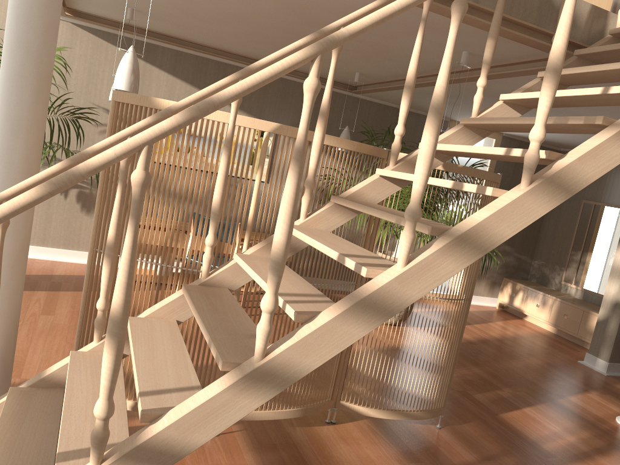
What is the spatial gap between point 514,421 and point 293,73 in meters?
4.17

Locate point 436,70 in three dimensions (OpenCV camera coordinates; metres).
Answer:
(1.09, -1.39, 4.61)

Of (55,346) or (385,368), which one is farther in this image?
(385,368)

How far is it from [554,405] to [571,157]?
3037mm

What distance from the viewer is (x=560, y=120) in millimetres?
2163

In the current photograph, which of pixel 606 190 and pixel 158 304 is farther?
pixel 606 190

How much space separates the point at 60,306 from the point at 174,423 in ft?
10.3

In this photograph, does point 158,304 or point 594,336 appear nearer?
point 158,304

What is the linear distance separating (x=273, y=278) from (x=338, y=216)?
1.10m

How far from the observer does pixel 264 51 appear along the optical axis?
5325 millimetres

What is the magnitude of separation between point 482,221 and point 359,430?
6.14 ft

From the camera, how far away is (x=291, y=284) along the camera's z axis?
6.80 feet

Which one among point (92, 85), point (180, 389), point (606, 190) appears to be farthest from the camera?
point (606, 190)

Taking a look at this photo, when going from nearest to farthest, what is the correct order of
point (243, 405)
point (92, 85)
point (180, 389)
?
point (243, 405)
point (180, 389)
point (92, 85)

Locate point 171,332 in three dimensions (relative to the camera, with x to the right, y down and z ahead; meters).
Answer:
(-0.58, 0.42, 2.27)

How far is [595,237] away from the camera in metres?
6.97

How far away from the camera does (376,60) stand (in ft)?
15.4

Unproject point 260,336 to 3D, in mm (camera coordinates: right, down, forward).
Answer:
(-149, 311, 1597)

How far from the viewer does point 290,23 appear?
4.02 m

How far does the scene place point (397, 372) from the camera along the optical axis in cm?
428

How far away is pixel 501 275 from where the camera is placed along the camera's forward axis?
25.4ft

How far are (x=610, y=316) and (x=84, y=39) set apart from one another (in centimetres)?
596

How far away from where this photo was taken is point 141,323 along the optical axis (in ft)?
7.54
